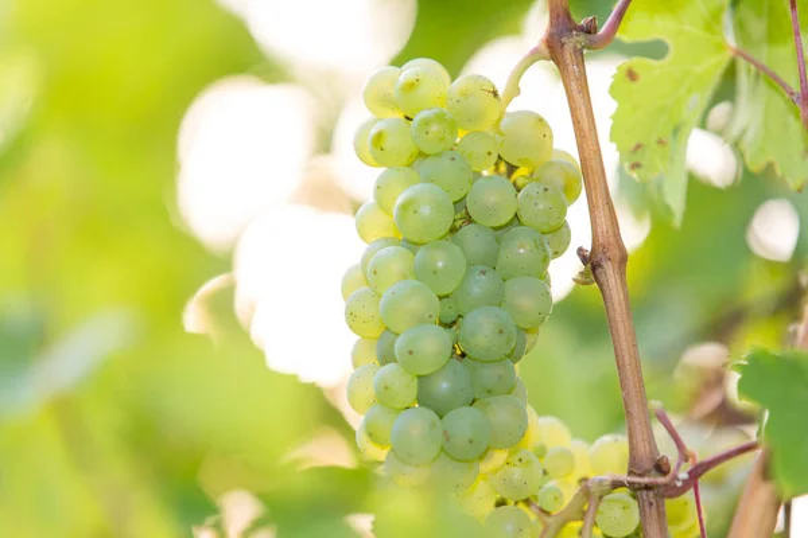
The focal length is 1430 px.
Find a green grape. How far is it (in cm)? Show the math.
Location: (423, 213)
Endpoints: (403, 234), (445, 191)
Apparent size = sqrt((445 - 403)^2 + (234 - 191)^2) = 60 px
True size: about 1.5 cm
Distance from the camera = focal length * true size / apparent size = 1430 * 1.5 / 60 = 35.8 cm
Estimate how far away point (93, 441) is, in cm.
45.5
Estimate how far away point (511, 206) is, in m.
0.353
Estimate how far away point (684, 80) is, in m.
0.437
